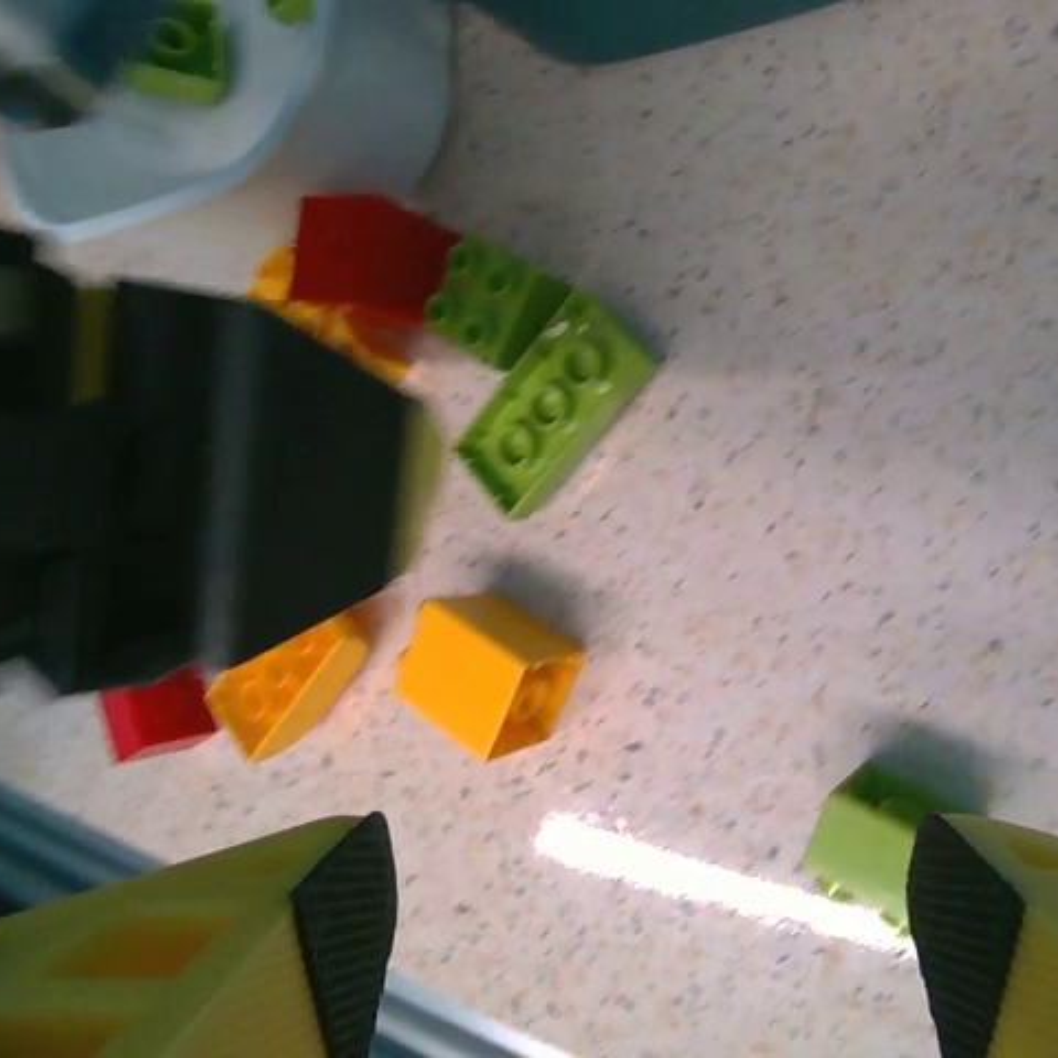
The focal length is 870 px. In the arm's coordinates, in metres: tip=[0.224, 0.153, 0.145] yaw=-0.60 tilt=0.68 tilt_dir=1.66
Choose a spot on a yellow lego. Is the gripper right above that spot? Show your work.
Yellow lego: at (486, 671)
Spot straight below the gripper: (903, 699)
Offset right in the image ≈ -0.104 m
Offset up in the image ≈ 0.005 m
Image right, in the arm's axes = (cos(yaw), sin(yaw)) = (cos(-0.60), sin(-0.60)) = (0.825, -0.565)
Image up, in the arm's axes = (-sin(yaw), cos(yaw)) = (0.565, 0.825)
Move = offset right · image right + offset up · image up = -0.104 · (0.825, -0.565) + 0.005 · (0.565, 0.825) = (-0.083, 0.063) m
New position = tip + move = (0.224, 0.153) + (-0.083, 0.063) = (0.141, 0.216) m
Length of the move = √((-0.083)² + 0.063²) = 0.104 m
Lined up (within 0.02 m)? 0.104 ≥ 0.02, so no
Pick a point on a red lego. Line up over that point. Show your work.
Red lego: at (373, 254)
Spot straight below the gripper: (903, 699)
Offset right in the image ≈ -0.136 m
Offset up in the image ≈ 0.123 m
Image right, in the arm's axes = (cos(yaw), sin(yaw)) = (cos(-0.60), sin(-0.60)) = (0.825, -0.565)
Image up, in the arm's axes = (-sin(yaw), cos(yaw)) = (0.565, 0.825)
Move = offset right · image right + offset up · image up = -0.136 · (0.825, -0.565) + 0.123 · (0.565, 0.825) = (-0.043, 0.178) m
New position = tip + move = (0.224, 0.153) + (-0.043, 0.178) = (0.181, 0.331) m
Length of the move = √((-0.043)² + 0.178²) = 0.183 m
Already lined up (within 0.02 m)? 0.183 ≥ 0.02, so no
